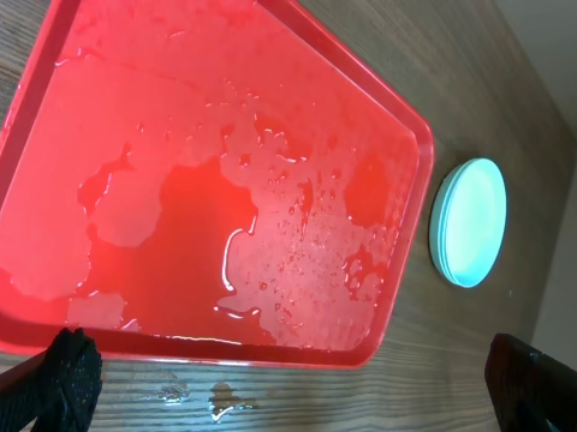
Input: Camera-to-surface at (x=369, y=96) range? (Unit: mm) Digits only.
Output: 406
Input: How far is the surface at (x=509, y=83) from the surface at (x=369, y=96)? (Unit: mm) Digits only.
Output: 348
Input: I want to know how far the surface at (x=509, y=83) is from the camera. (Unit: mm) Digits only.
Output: 613
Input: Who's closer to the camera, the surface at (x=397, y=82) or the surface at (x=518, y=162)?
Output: surface at (x=397, y=82)
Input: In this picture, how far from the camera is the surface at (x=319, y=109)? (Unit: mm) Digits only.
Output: 366
